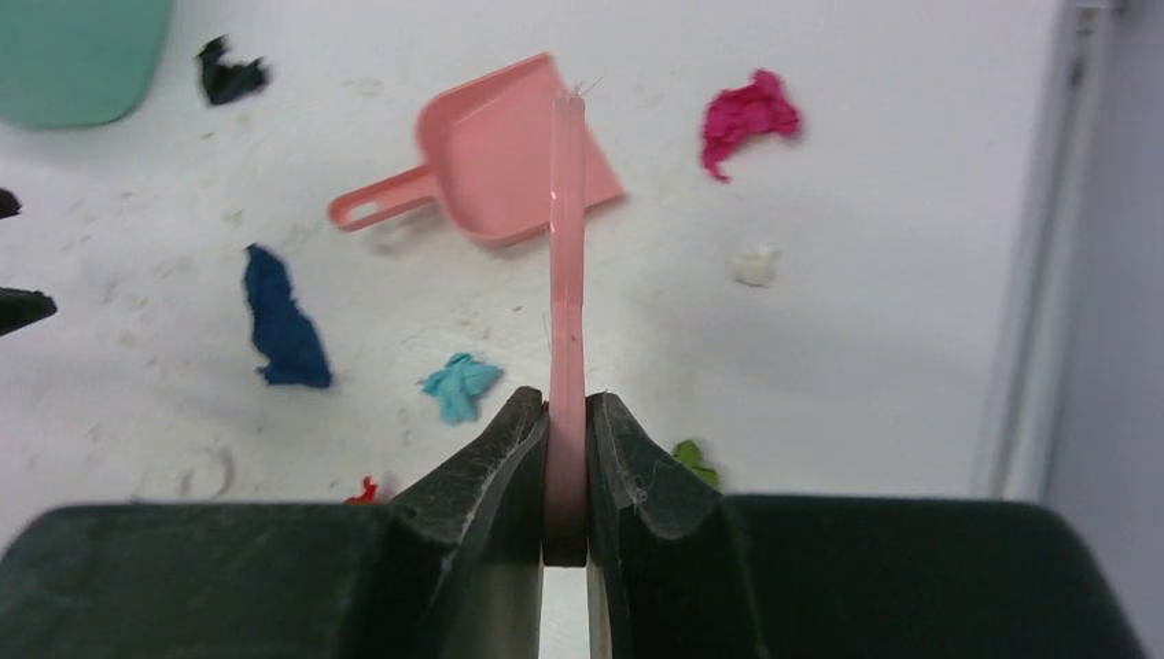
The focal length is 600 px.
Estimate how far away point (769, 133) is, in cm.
43.5
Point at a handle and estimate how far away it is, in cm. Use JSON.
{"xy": [401, 192], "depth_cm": 44.9}
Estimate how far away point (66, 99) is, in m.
0.544
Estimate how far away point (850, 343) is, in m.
0.387
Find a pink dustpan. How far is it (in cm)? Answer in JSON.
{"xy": [482, 124], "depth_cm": 48.2}
